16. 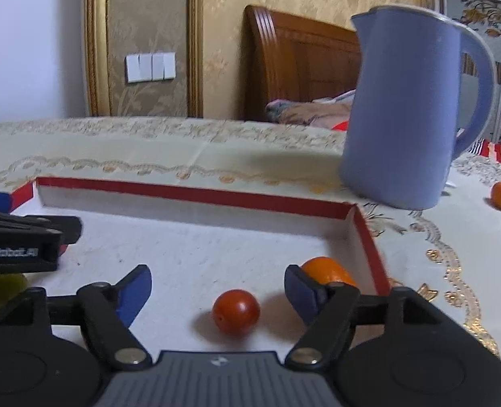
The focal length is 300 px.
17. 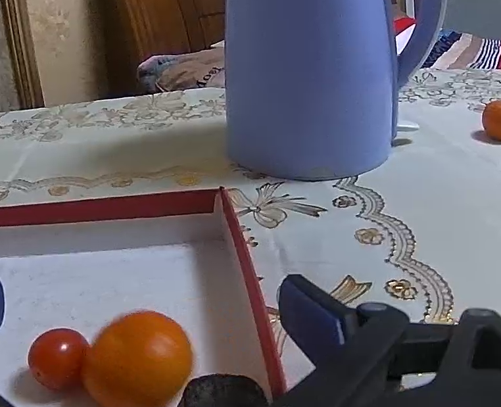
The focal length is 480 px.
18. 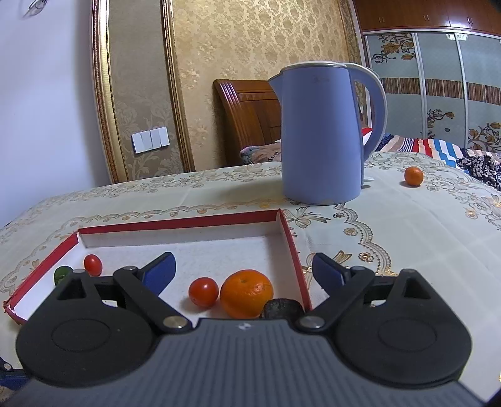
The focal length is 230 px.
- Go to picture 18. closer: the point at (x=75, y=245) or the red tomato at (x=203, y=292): the red tomato at (x=203, y=292)
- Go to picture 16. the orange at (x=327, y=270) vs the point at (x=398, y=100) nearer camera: the orange at (x=327, y=270)
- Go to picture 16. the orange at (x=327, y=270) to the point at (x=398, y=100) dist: 23.5 cm
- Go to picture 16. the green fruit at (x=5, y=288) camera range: 13.9 cm
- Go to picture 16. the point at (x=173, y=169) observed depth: 36.9 cm
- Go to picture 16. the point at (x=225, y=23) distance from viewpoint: 101.7 cm
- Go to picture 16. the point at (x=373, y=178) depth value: 32.9 cm
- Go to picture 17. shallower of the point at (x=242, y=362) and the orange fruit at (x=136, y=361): the orange fruit at (x=136, y=361)
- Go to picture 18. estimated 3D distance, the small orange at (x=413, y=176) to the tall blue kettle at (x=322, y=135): 22.1 cm
